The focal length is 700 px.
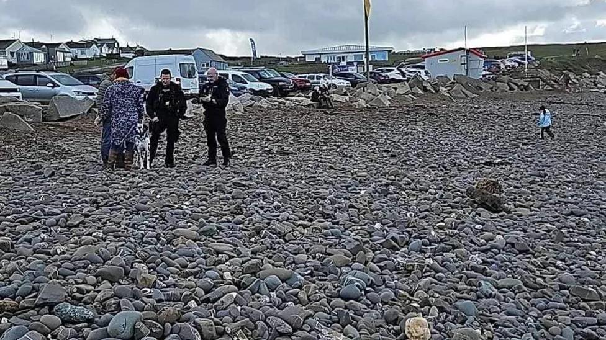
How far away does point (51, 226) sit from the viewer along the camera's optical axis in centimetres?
695

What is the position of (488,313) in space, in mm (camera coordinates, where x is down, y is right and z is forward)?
(1054, 1359, 5121)

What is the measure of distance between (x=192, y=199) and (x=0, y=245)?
2.77 meters

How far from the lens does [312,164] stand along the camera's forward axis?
1210cm

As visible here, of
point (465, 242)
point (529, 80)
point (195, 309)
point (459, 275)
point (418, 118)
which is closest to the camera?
point (195, 309)

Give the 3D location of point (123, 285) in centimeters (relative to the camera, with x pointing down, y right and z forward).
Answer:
(84, -131, 511)

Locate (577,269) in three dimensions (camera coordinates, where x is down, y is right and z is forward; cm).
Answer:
(91, 250, 636)

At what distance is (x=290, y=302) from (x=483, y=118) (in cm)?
2012

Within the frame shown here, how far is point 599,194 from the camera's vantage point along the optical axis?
9.90m

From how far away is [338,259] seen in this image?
20.0ft

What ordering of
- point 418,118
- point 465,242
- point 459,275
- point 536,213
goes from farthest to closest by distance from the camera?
point 418,118
point 536,213
point 465,242
point 459,275

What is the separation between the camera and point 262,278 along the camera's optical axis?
17.9 feet

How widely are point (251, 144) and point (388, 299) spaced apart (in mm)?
10174

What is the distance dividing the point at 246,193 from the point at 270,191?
1.24 ft

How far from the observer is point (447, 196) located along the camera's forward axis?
937 cm

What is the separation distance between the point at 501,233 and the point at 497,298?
2110 millimetres

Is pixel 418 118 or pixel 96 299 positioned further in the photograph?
pixel 418 118

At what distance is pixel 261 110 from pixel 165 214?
1748 cm

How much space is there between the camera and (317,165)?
1196cm

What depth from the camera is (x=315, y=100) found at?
2752 centimetres

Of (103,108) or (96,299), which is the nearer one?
(96,299)

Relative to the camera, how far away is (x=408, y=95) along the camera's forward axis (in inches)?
1331

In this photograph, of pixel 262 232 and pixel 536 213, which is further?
pixel 536 213
